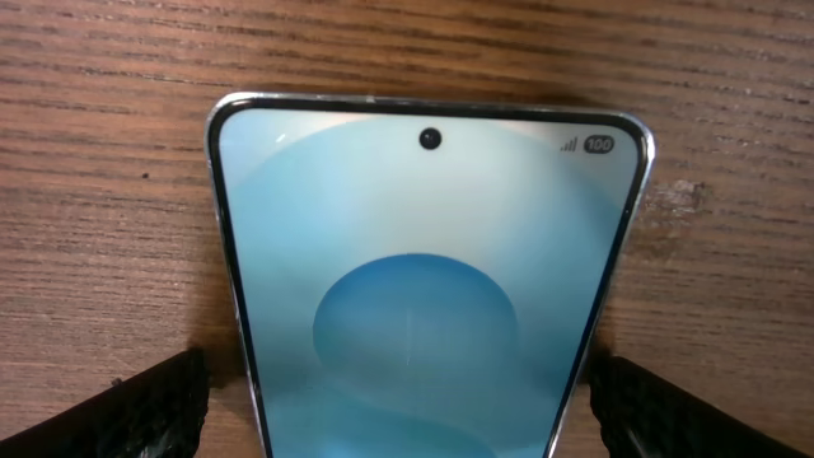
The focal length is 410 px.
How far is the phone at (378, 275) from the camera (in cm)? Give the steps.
Physical span ≈ 7.0 cm
Endpoints: (230, 275), (609, 275)
Span in the image = 609 − 230 = 379 px
Distance from the camera = focal length × physical span / span in the image = 410 × 7.0 / 379 = 7.6 cm
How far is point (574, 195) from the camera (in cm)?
6.9
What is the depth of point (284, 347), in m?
0.084
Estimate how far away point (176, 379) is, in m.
0.083
